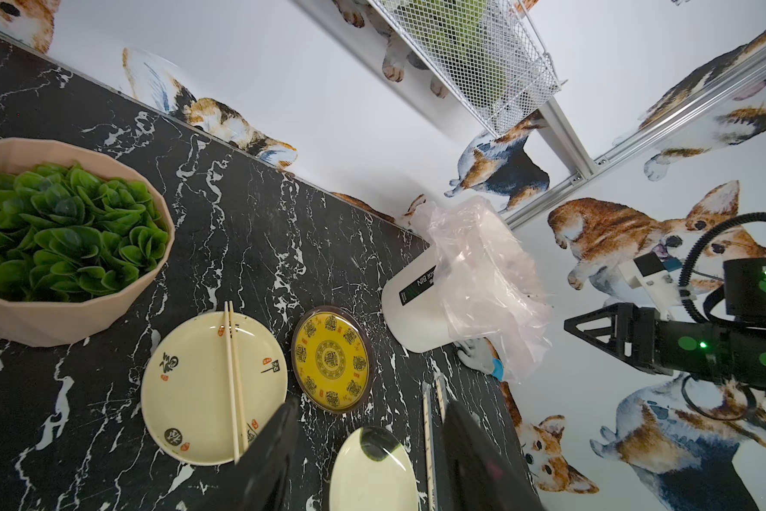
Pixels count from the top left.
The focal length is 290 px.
What is the forward (approach-axis) distance from the jaw tips to the plant pot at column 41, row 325, in meters? Round it. Answer: About 0.10 m
How far is the plant pot displaced sideways from the gripper fingers, in meters? Round it. Answer: Left: 0.24 m
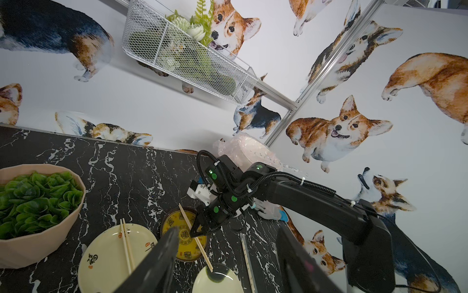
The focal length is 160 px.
What is the forward (approach-axis) distance from the jaw tips to the yellow plate at column 189, row 253, in meters? Round it. Answer: About 0.20 m
How far is the yellow plate at column 189, row 253 displaced sideways from the gripper fingers, in meters? Round it. Answer: Left: 0.11 m
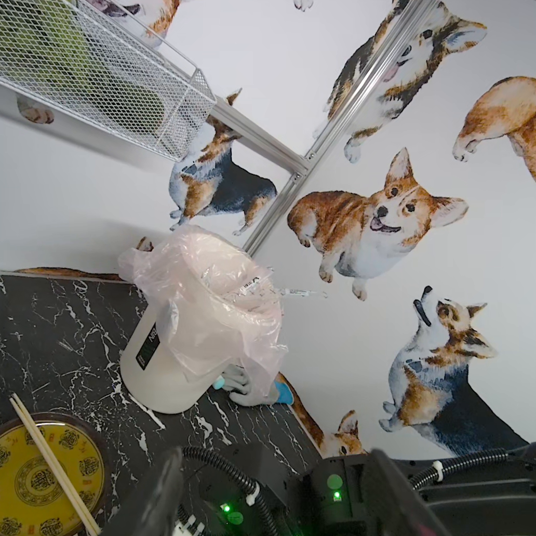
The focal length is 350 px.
What is the forward (approach-axis) distance from the jaw tips to the yellow plate at column 21, row 509, in meters? Round it. Answer: About 0.16 m
How far is the yellow plate at column 21, row 509 displaced sideways from the gripper fingers, in meters? Round it. Answer: Left: 0.27 m
